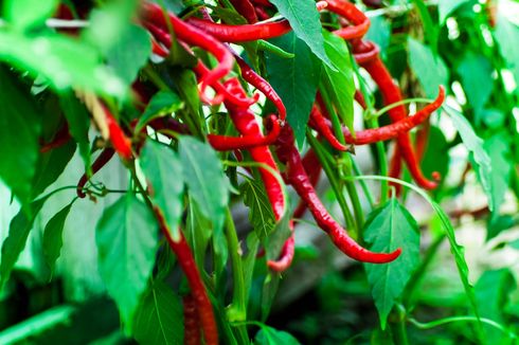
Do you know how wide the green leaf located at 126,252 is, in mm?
43
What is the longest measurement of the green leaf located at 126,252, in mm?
105
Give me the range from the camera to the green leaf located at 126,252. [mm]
836
